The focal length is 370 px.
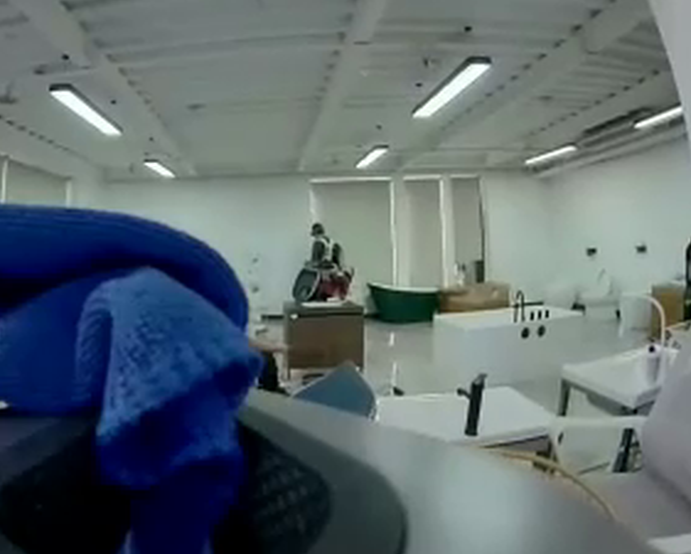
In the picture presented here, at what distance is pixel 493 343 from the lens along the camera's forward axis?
379.0cm

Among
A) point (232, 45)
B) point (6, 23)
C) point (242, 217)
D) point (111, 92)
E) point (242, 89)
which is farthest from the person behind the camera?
point (242, 217)

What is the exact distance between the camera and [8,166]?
122.96 inches

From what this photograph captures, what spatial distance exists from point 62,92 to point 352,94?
274.9 centimetres

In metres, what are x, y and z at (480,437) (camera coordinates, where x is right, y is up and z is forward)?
(0.457, -0.514, 1.282)

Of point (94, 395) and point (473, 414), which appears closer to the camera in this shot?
point (94, 395)

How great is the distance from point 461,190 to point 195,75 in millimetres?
4909

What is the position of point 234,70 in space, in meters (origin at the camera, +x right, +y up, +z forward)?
(-0.816, 1.719, 2.707)

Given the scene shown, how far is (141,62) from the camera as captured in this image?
2162mm

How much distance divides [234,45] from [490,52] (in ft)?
6.763

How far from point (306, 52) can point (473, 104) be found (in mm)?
2417

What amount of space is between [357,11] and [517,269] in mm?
5556

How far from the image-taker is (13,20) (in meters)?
1.273

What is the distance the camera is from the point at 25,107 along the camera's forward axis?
8.255 ft

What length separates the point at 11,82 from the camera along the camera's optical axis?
6.466ft

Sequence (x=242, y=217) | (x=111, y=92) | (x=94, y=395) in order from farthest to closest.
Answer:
(x=242, y=217) → (x=111, y=92) → (x=94, y=395)

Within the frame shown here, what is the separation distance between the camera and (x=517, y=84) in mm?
3589

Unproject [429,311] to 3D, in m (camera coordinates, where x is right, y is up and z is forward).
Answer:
(1.333, -0.552, 6.425)

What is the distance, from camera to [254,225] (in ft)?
17.987

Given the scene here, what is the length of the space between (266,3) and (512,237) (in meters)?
5.774

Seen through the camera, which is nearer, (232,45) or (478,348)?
(232,45)

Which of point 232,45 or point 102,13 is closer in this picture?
point 102,13

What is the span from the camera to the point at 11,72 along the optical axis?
71.99 inches
